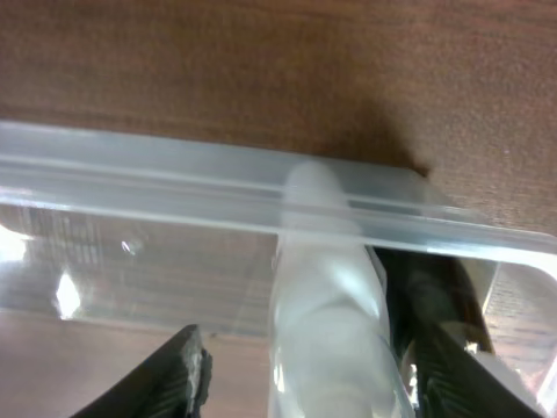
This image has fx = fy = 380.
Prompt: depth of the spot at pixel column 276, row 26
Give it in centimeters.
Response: 16.0 cm

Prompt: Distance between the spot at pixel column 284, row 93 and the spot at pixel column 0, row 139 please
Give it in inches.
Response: 5.4 in

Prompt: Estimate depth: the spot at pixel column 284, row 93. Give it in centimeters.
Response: 17.0 cm

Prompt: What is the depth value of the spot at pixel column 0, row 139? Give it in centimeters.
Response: 18.3 cm

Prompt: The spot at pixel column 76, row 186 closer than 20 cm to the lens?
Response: yes

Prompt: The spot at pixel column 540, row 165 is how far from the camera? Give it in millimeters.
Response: 173 mm

